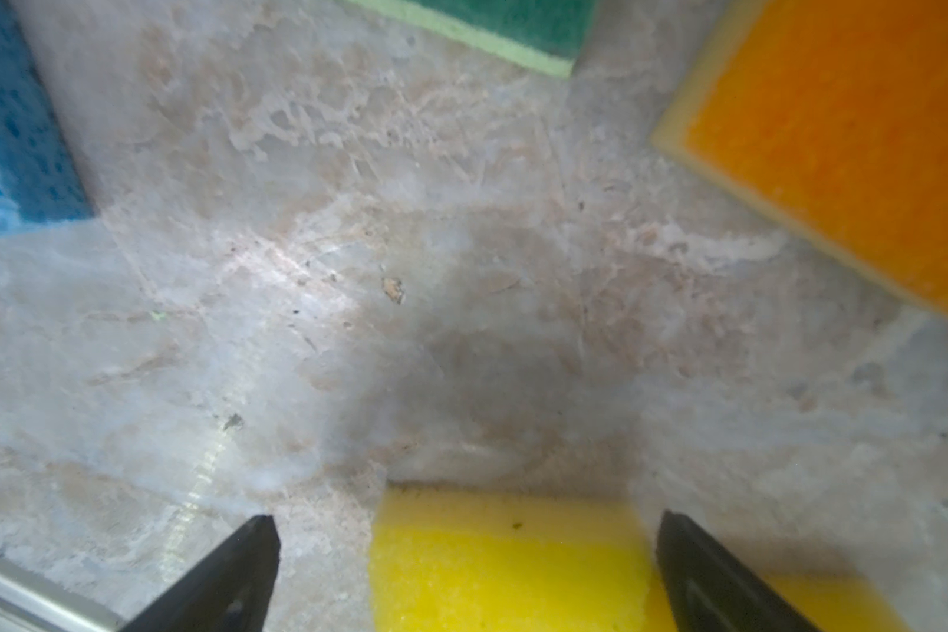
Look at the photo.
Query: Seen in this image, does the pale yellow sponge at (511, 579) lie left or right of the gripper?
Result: right
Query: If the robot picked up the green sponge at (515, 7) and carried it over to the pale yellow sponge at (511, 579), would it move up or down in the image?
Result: down
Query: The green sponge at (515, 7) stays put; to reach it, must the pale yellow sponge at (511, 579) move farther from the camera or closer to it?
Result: closer
